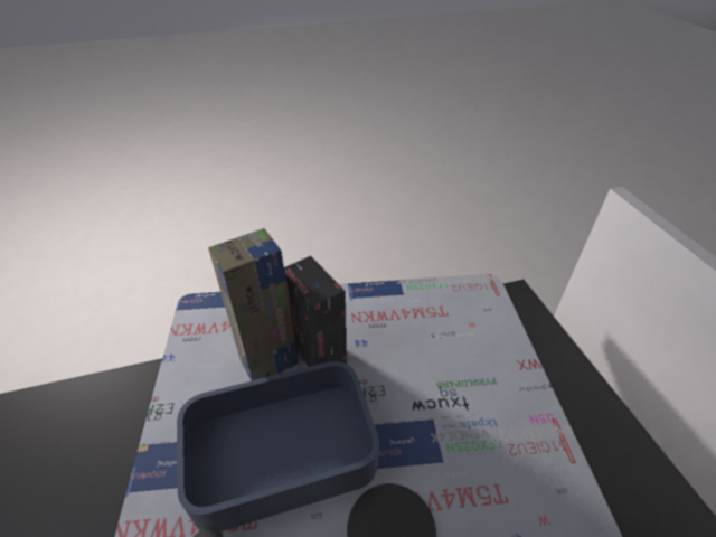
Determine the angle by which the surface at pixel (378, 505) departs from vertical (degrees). about 90 deg
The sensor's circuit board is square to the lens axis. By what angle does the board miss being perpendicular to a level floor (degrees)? about 43 deg
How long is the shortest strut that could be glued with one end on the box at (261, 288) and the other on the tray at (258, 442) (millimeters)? about 26 mm
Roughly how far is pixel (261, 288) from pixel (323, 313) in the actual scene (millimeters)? about 71 mm
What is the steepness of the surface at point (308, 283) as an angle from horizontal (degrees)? about 0 deg
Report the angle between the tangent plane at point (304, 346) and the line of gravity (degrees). about 0 deg
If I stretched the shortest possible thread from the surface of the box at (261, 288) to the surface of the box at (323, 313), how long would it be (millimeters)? about 6 mm
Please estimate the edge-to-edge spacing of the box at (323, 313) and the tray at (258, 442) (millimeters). about 7 mm
